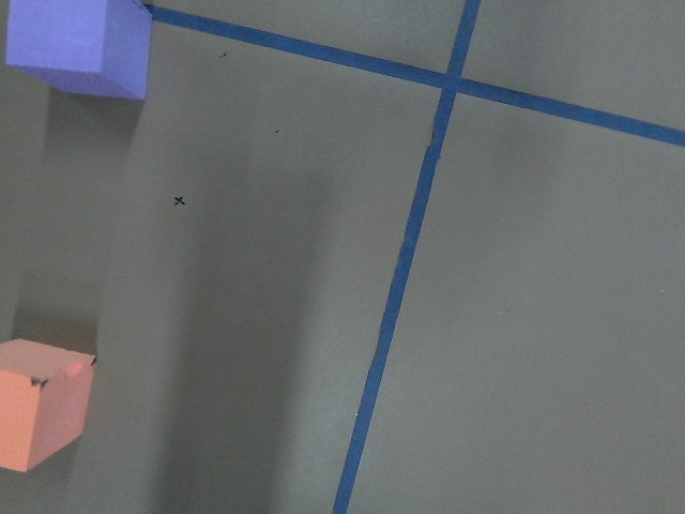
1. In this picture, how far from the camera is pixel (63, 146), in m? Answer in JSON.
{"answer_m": 0.352}
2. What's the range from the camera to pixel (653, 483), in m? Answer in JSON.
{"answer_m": 0.350}
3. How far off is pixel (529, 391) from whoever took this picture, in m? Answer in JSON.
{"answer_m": 0.350}
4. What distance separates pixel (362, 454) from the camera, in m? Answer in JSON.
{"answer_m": 0.356}
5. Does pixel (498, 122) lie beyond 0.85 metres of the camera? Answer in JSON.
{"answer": false}
